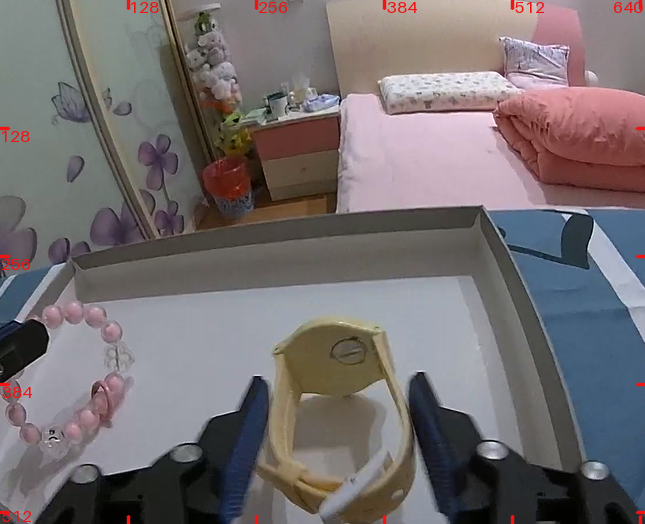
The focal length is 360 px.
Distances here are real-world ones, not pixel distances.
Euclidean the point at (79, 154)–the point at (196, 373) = 53.0 in
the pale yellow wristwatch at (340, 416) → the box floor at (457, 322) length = 3.1 in
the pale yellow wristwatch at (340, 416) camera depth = 5.8 in
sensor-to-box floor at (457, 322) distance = 7.0 in
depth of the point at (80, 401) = 6.9 in
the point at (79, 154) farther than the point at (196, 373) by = 36.1 in
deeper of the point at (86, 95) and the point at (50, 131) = The point at (86, 95)
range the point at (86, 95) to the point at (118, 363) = 56.2 in
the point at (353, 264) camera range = 8.8 in
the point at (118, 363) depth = 7.8 in
